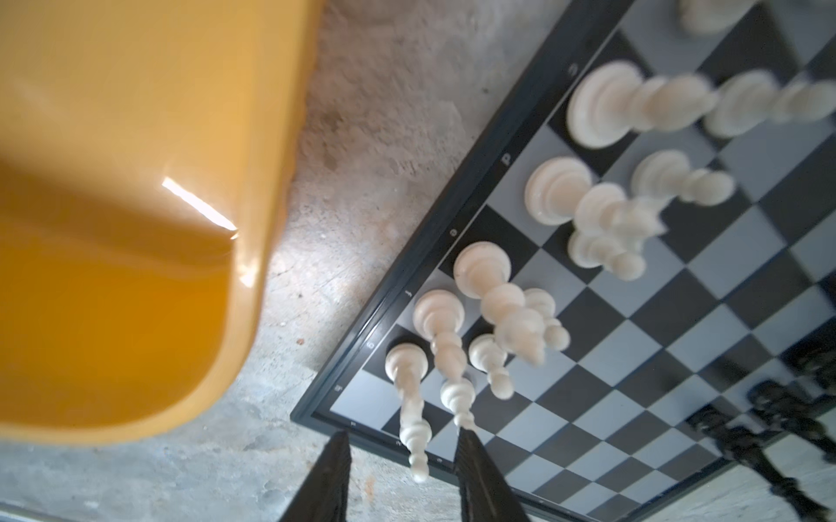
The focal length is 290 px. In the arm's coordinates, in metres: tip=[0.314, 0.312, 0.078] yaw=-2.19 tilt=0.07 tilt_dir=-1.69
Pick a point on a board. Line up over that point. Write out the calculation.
Board: pixel (678, 316)
Going straight down, the gripper lands at: (395, 381)
Offset right in the picture ≈ 0.124 m
Offset up in the picture ≈ 0.019 m
Picture right, in the arm's axes = (cos(yaw), sin(yaw)) = (cos(-2.19), sin(-2.19)) = (-0.580, -0.814)
Picture up, in the arm's axes = (-sin(yaw), cos(yaw)) = (0.814, -0.580)
Move = offset right × picture right + offset up × picture up = 0.124 × (-0.580, -0.814) + 0.019 × (0.814, -0.580) = (-0.056, -0.112) m
Goal = tip + move = (0.314, 0.312) + (-0.056, -0.112) = (0.258, 0.200) m
Distance to move = √((-0.056)² + (-0.112)²) = 0.125 m
Lined up to begin with (within 0.02 m)? 0.125 ≥ 0.02, so no
